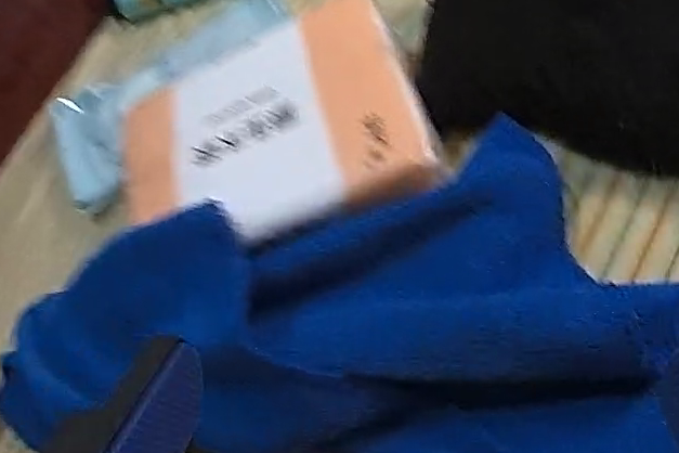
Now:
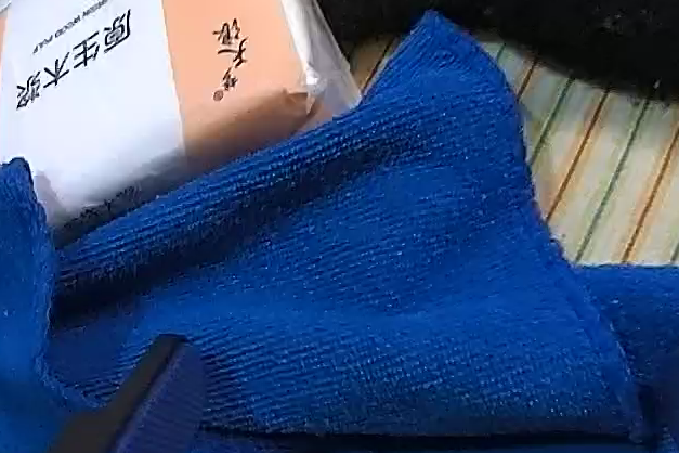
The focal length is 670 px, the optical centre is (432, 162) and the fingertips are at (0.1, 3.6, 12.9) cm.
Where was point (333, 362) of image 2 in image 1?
[433, 342]
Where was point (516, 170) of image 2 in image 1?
[558, 222]
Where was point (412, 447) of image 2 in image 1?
[487, 402]
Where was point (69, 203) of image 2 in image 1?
[252, 233]
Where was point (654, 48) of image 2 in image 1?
[652, 140]
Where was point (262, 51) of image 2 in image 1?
[397, 138]
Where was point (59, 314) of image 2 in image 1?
[252, 308]
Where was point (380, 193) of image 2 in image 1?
[473, 233]
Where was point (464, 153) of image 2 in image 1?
[525, 209]
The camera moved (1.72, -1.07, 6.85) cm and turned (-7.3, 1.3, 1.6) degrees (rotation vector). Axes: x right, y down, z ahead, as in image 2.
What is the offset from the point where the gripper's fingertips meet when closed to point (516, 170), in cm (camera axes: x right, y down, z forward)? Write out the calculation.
Match in image 1: (558, 222)
Lens distortion: small
With the camera's turn undone = (558, 222) rotated by (7.3, -1.3, -1.6) degrees = (542, 133)
Shift in y = 133 − 170 = -37 px
Pixels from centre = 133 − 162 = -29 px
Depth = (focal length × move down − pixels from centre × move ahead) / shift = (670 × (-1.07) − (-29) × 6.85) / (-37) = (-716.9 − (-198.65)) / (-37) = -518.25 / (-37) = 14.0 cm
Right of the camera = (x − centre x) × depth / focal length = (516 − 432) × 14.0 / 670 = 1.8 cm
Down from the camera = (y − centre y) × depth / focal length = (170 − 162) × 14.0 / 670 = 0.2 cm
From the fingertips = (right, down, depth) − fingertips = (1.8, 0.2, 14.0) − (0.1, 3.6, 12.9) = (1.7, -3.4, 1.1) cm
Between the fingers? no
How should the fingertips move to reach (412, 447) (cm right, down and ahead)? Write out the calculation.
Match in image 1: (487, 402)
Lens distortion: large, but it has little effect on this depth
With the camera's turn undone = (487, 402) rotated by (7.3, -1.3, -1.6) degrees = (475, 308)
Shift in y = 308 − 447 = -139 px
Pixels from centre = 308 − 162 = 146 px
Depth = (focal length × move down − pixels from centre × move ahead) / shift = (670 × (-1.07) − 146 × 6.85) / (-139) = (-716.9 − 1000.1) / (-139) = -1717 / (-139) = 12.4 cm
Right of the camera ≈ -0.4 cm
Down from the camera ≈ 5.6 cm
From the fingertips = (right, down, depth) − fingertips = (-0.4, 5.6, 12.4) − (0.1, 3.6, 12.9) = (-0.5, 2.0, -0.5) cm
Between the fingers? maybe
